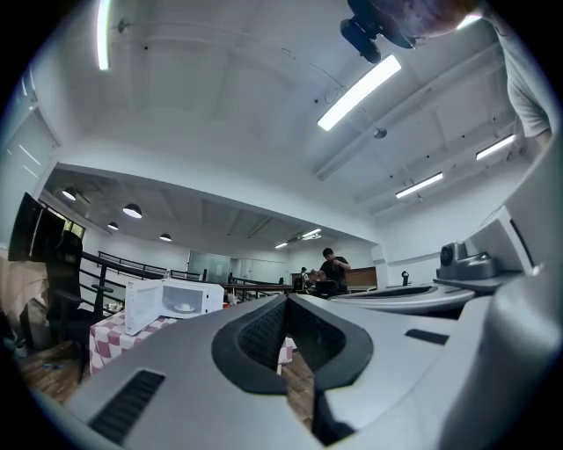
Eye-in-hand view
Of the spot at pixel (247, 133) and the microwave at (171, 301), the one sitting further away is the spot at pixel (247, 133).
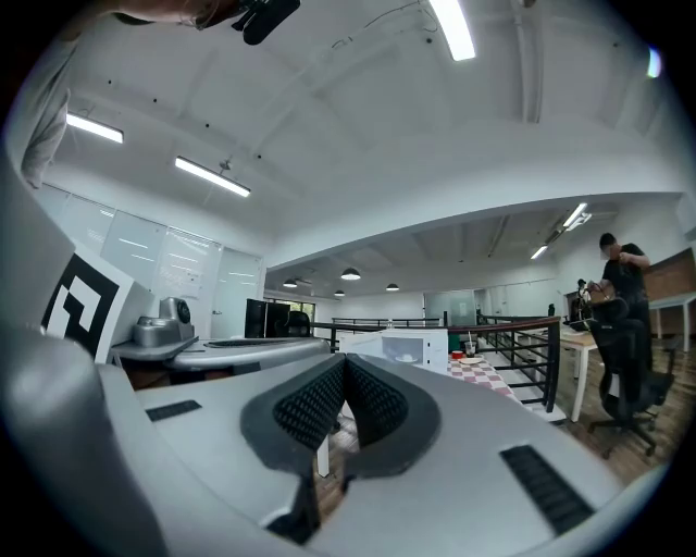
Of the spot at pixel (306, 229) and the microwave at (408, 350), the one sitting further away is the spot at pixel (306, 229).
